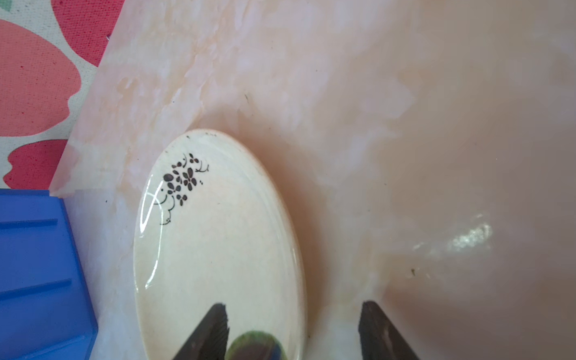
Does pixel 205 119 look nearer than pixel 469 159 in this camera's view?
No

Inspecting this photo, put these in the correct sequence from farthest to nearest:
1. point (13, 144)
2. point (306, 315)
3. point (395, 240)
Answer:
1. point (13, 144)
2. point (306, 315)
3. point (395, 240)

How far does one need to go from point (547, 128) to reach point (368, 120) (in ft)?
0.177

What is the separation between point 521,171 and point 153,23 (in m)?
0.276

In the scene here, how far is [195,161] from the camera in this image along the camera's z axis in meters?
0.174

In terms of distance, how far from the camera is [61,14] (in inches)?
12.07

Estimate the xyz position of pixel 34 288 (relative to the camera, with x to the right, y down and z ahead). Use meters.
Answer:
(-0.252, 0.100, 0.282)

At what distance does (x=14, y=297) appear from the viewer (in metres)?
0.268

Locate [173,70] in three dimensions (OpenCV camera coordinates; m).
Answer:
(-0.089, -0.081, 0.211)

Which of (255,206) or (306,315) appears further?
(255,206)

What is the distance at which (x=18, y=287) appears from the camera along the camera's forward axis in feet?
0.908

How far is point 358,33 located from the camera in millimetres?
112

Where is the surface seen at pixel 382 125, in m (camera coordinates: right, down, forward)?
(0.037, -0.020, 0.106)

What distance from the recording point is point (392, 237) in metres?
0.103

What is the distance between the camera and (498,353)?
8.4 centimetres

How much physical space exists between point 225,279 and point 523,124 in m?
0.154

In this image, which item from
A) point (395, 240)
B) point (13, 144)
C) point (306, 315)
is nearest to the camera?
point (395, 240)

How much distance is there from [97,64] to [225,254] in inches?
14.08

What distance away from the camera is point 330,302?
12.0 centimetres

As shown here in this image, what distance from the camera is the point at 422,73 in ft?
0.316

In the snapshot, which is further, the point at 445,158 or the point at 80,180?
the point at 80,180

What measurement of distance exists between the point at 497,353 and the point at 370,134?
0.251 ft
